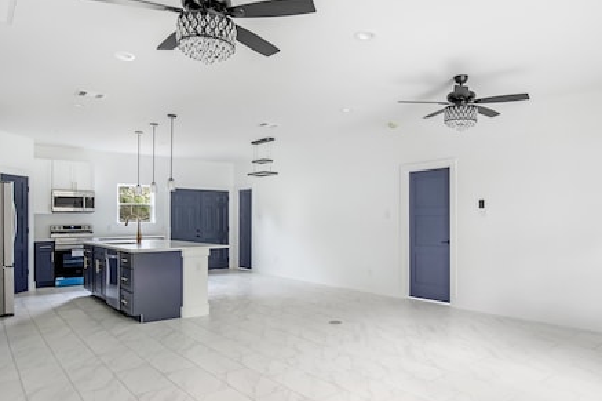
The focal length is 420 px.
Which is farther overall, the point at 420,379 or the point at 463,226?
the point at 463,226

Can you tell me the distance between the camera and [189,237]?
33.3ft

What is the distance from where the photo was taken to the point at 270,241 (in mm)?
9578

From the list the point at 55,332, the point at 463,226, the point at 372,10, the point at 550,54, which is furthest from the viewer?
the point at 463,226

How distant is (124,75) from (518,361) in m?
4.73

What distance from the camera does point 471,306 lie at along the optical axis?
571 centimetres

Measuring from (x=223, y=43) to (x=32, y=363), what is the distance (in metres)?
3.35

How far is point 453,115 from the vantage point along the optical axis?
14.0 feet

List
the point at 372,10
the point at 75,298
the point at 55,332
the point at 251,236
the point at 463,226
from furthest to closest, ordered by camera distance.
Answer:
the point at 251,236
the point at 75,298
the point at 463,226
the point at 55,332
the point at 372,10

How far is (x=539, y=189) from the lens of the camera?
5088 millimetres

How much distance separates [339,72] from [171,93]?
6.76ft

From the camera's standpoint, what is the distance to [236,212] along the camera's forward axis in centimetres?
1087

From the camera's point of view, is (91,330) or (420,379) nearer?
(420,379)

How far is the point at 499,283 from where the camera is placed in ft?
17.8

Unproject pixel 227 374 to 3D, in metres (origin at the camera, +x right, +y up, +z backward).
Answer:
(-0.59, -1.43, -3.51)

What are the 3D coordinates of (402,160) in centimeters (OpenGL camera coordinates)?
(163, 63, -667)

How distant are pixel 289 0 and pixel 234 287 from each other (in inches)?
251

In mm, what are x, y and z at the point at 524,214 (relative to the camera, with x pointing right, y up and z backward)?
(2838, -178, -5213)

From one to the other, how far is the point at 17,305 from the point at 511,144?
7.35 metres

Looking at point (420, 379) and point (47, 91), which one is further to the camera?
point (47, 91)

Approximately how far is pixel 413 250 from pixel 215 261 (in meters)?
5.48

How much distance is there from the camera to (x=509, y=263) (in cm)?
533

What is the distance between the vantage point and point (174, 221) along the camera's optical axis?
394 inches
